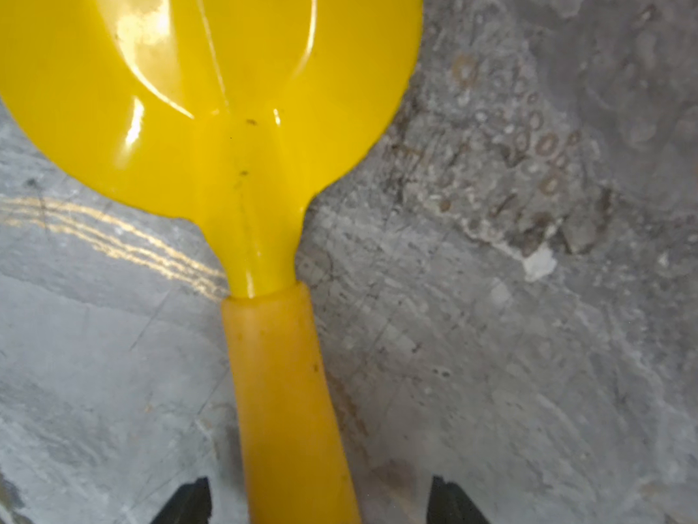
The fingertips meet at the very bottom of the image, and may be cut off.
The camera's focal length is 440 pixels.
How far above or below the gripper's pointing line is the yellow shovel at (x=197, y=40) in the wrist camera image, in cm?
8.5 centimeters up
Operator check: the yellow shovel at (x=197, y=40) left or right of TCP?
left
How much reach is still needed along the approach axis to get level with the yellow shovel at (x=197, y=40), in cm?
1.8 centimeters
